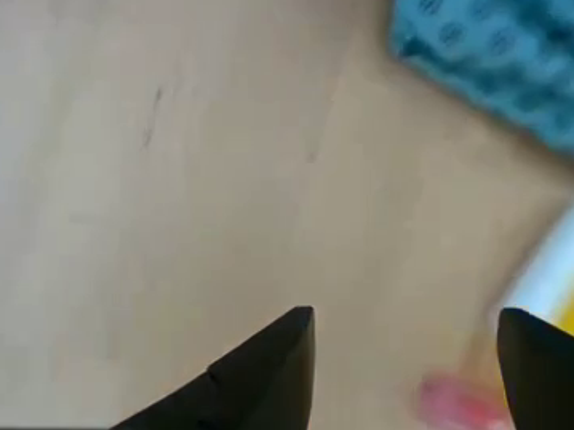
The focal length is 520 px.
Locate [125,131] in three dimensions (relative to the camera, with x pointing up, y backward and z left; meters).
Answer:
(0.033, -0.217, 0.063)

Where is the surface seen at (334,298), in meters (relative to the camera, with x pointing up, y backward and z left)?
(-0.038, -0.231, -0.022)

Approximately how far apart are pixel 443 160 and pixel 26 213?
7.19 inches

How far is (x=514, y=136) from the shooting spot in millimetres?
266

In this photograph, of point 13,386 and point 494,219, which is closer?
point 13,386

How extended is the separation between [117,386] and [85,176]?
0.081 meters

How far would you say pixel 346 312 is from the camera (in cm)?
23.2

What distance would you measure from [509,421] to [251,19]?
0.228m

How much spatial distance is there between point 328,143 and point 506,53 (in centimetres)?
9.1

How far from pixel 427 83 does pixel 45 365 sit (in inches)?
8.16

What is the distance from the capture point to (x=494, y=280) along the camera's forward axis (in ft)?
0.833

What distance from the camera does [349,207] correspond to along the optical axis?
23.8 centimetres

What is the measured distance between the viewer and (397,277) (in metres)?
0.240

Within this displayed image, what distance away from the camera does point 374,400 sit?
0.756ft

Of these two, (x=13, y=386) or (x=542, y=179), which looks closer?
(x=13, y=386)

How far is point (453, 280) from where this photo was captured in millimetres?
248

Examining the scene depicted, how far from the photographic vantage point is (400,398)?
0.767 ft

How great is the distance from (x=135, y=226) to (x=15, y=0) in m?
0.095

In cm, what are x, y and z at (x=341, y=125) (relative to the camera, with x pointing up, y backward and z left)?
(4.1, -24.1, -2.6)

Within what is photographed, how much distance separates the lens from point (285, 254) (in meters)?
0.228
